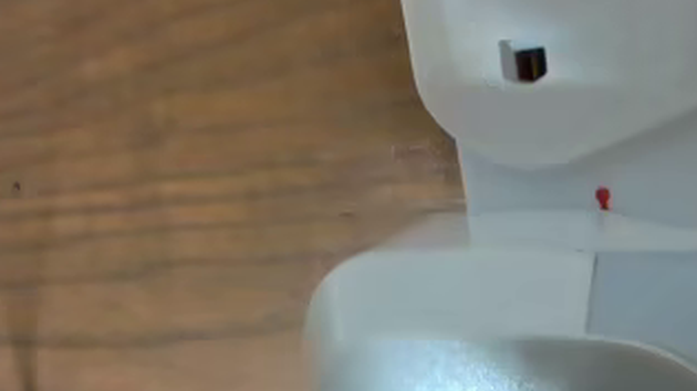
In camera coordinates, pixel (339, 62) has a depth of 14.1cm.
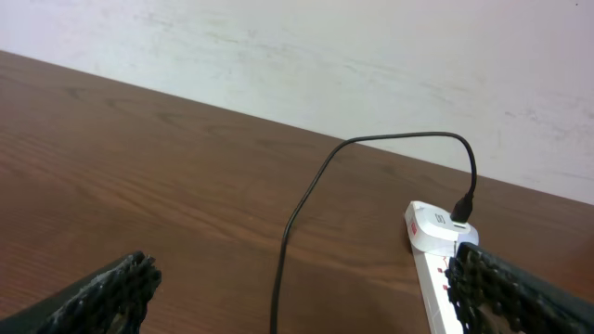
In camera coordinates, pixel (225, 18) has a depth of 56.5cm.
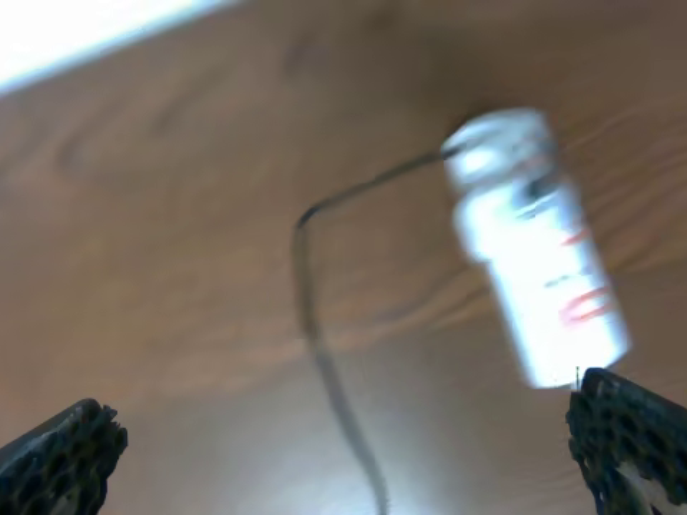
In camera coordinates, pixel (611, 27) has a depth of 39.4cm.
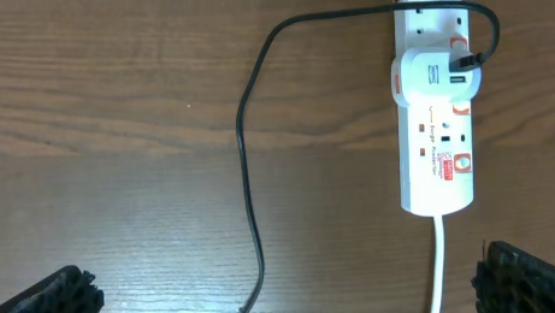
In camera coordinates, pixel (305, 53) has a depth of 37.4cm.
